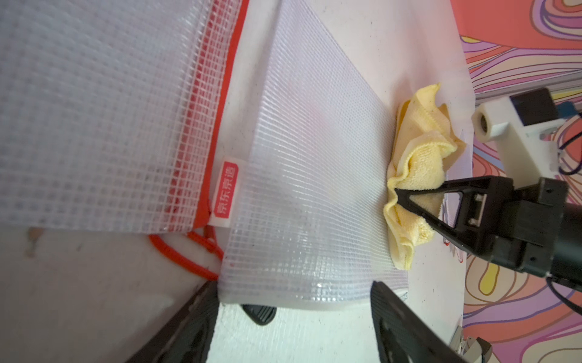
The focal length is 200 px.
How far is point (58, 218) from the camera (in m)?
0.06
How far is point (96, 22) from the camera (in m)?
0.07
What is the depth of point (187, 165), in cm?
8.7
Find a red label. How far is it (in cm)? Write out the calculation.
Position in the image: (226, 194)
Endpoints: (217, 226), (234, 158)
Size in the image = sqrt((234 - 217)^2 + (226 - 158)^2) = 70 px
True size ≈ 3.2 cm
Depth = focal length * true size / size in the image = 200 * 3.2 / 70 = 9.1 cm
